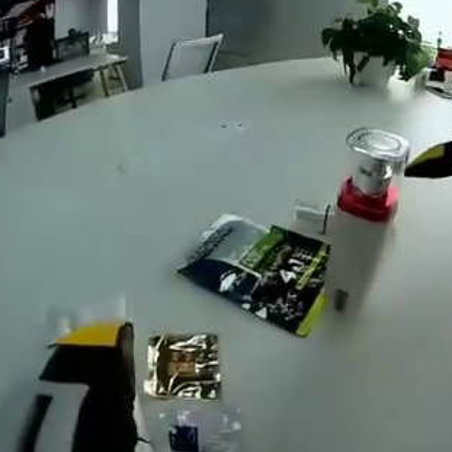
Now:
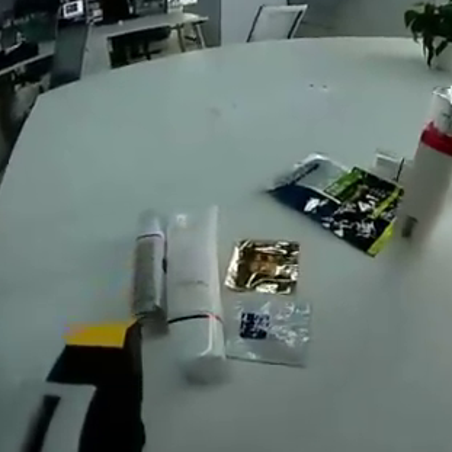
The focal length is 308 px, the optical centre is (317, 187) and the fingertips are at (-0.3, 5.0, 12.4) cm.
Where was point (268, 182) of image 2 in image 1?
[178, 258]
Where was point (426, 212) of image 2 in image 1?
[355, 285]
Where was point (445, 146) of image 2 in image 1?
[369, 211]
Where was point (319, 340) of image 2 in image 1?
[254, 445]
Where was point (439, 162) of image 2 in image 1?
[366, 227]
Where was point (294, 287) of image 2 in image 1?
[218, 389]
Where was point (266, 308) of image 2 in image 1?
[192, 418]
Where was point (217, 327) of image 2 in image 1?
[144, 449]
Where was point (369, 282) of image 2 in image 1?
[302, 369]
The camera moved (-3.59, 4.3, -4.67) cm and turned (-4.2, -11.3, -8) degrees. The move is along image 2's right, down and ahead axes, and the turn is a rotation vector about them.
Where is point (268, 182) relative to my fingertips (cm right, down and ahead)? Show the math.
In image 1: (178, 258)
Lens distortion: too large to triangulate
Depth ~ 38.2 cm
Right of the camera = (x - centre x) * depth / focal length = (268 - 317) * 38.2 / 308 = -6.1 cm
Down from the camera = (y - centre y) * depth / focal length = (182 - 187) * 38.2 / 308 = -0.6 cm
From the fingertips = (right, down, depth) - fingertips = (-6.1, -0.6, 38.2) - (-0.3, 5.0, 12.4) = (-5.8, -5.6, 25.8) cm
Between the fingers? no
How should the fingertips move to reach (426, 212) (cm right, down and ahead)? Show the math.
In image 1: (355, 285)
Lens distortion: small
Without the rotation = (355, 285) rotated by (4.2, 11.3, 8) degrees = (404, 273)
Disparity in y = 273 - 212 = 61 px
Pixels from centre = 273 - 187 = 86 px
Depth = (focal length * move down - pixels from centre * move ahead) / disparity = (308 * 4.3 - 86 * (-4.67)) / 61 = (1324.4 - (-401.62)) / 61 = 1726.02 / 61 = 28.3 cm
Right of the camera ~ 10.5 cm
Down from the camera ~ 2.5 cm
From the fingertips = (right, down, depth) - fingertips = (10.5, 2.5, 28.3) - (-0.3, 5.0, 12.4) = (10.8, -2.5, 15.9) cm
Between the fingers? no
